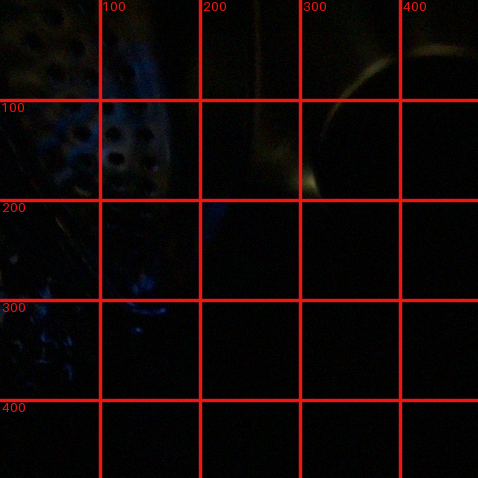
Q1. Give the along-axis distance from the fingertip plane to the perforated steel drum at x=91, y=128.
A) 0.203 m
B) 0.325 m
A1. A

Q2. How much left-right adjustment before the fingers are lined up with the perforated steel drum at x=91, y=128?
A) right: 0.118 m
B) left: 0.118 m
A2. B

